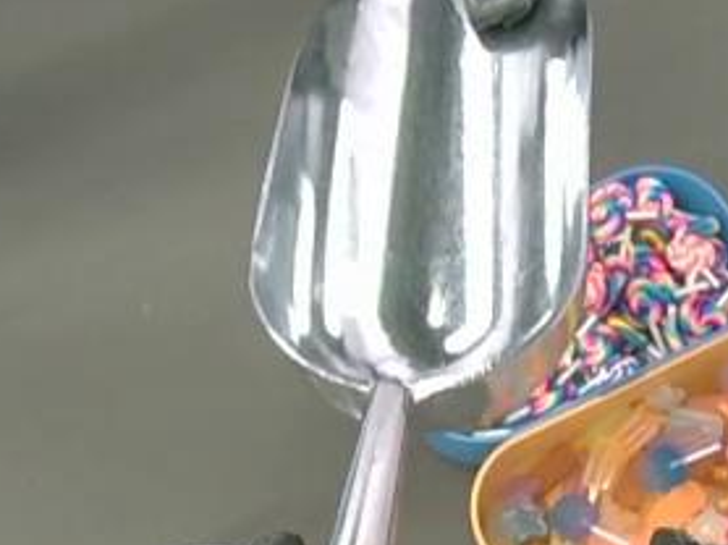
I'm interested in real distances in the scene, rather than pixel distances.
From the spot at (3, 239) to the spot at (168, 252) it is 9.2 cm.
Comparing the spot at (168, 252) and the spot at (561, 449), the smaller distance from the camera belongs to the spot at (561, 449).
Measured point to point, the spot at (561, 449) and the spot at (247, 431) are 15.7 cm apart.
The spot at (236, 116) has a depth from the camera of 61.8 cm.
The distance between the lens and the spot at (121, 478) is 51.4 cm.
